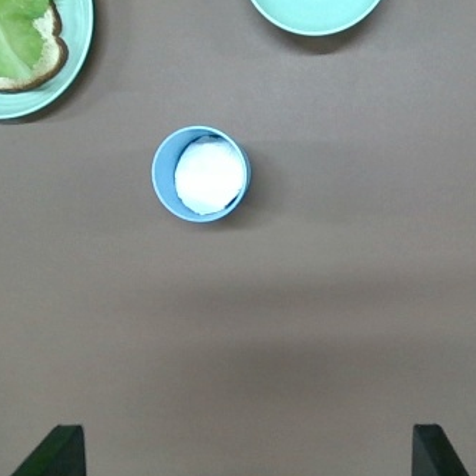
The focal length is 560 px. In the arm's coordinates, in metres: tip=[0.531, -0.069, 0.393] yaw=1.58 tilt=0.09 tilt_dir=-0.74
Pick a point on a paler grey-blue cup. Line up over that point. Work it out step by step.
Paler grey-blue cup: at (202, 174)
Spot straight below the gripper: (300, 227)
Gap right in the image ~ -0.098 m
Gap up in the image ~ 0.054 m
Image right, in the arm's axes = (cos(yaw), sin(yaw)) = (cos(1.58), sin(1.58)) = (-0.009, 1.000)
Image up, in the arm's axes = (-sin(yaw), cos(yaw)) = (-1.000, -0.009)
Move = gap right * image right + gap up * image up = -0.098 * (-0.009, 1.000) + 0.054 * (-1.000, -0.009) = (-0.053, -0.098) m
New position = tip + move = (0.531, -0.069) + (-0.053, -0.098) = (0.478, -0.167) m
Length of the move = sqrt((-0.053)**2 + (-0.098)**2) = 0.111 m
Lined up before moving (within 0.02 m)? 0.111 >= 0.02, so no
